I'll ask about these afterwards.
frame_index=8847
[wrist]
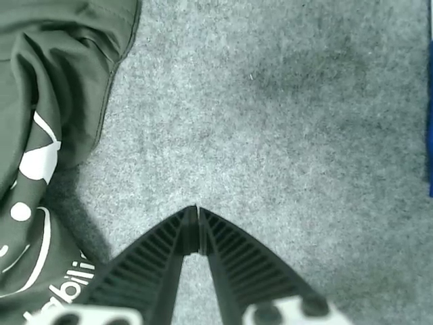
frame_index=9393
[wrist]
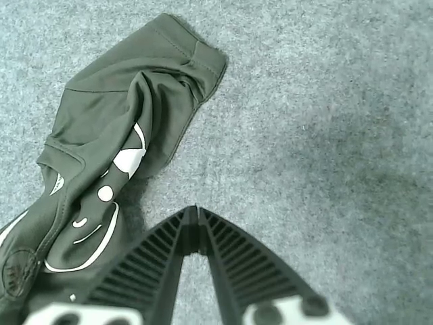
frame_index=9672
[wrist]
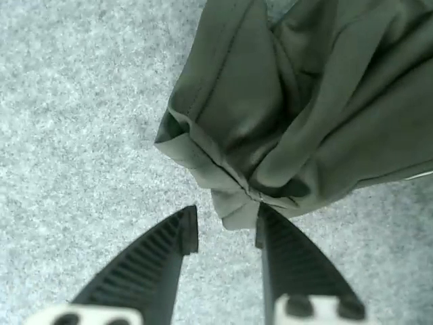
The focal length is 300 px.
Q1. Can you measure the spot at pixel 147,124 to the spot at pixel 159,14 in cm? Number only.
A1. 5.8

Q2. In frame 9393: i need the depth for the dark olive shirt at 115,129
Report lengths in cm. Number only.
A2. 22.3

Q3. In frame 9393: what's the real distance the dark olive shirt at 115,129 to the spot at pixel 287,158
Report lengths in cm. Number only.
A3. 13.2

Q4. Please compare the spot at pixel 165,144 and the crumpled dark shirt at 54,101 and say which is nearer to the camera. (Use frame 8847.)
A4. crumpled dark shirt at 54,101

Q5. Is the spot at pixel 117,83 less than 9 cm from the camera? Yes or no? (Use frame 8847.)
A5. No.

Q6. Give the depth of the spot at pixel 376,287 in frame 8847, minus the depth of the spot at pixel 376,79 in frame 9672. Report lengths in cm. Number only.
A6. 7.7

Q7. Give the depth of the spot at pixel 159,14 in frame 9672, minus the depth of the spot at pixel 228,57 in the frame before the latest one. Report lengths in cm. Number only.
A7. -10.0

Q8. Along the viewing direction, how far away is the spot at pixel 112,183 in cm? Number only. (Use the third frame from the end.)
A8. 21.6

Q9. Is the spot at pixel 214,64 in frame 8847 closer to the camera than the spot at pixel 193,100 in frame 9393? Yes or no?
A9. Yes.

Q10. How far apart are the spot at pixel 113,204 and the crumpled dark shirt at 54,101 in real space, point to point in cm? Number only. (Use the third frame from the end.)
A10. 8.1

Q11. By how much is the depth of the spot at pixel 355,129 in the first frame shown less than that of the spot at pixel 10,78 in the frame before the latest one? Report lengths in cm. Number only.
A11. 8.9

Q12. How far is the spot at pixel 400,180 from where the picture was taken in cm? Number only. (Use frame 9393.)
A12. 22.6

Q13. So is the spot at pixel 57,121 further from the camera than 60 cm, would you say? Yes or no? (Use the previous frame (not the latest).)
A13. No.

